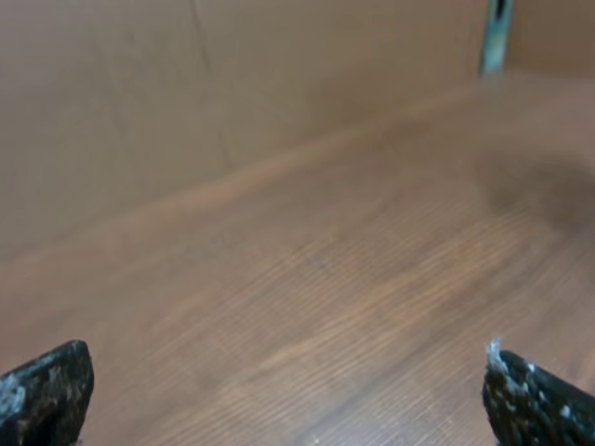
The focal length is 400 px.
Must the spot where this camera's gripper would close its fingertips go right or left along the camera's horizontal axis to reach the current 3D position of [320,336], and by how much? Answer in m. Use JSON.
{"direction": "right", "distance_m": 0.023}

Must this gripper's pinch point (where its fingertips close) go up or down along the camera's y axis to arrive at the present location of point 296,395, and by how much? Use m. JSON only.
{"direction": "down", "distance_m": 0.104}

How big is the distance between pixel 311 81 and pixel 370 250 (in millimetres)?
384

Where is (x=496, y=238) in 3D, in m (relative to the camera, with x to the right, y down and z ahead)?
(0.224, 0.018, 0.453)

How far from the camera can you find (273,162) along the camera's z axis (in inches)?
27.26

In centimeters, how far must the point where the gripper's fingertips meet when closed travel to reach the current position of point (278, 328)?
29.5

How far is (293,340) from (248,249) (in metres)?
0.156

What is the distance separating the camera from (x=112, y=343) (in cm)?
39.1

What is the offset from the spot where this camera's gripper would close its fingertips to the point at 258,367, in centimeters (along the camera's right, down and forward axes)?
(-3.2, 9.1, 25.3)

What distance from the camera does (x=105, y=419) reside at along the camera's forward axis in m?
0.322

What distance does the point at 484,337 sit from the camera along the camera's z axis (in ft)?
1.134

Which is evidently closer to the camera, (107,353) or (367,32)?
(107,353)

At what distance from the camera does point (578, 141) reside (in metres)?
0.621

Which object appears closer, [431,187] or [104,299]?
[104,299]

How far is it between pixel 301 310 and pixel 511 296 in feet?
0.655

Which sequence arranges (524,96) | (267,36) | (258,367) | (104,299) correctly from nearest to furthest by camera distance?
(258,367)
(104,299)
(267,36)
(524,96)

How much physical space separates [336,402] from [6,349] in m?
0.336

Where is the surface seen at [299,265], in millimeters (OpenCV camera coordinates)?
(2, 48, 457)

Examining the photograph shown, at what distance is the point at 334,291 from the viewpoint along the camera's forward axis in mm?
415

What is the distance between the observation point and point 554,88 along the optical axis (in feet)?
2.717

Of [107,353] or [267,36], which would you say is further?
[267,36]

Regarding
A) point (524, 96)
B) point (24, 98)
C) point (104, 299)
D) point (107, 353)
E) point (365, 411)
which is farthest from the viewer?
point (524, 96)

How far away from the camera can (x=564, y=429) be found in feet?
0.226

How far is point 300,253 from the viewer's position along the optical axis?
1.555 feet

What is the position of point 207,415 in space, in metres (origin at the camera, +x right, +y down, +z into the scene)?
(-0.071, 0.152, 0.316)

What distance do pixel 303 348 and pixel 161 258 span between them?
0.235 m

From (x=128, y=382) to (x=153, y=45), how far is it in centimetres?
43.3
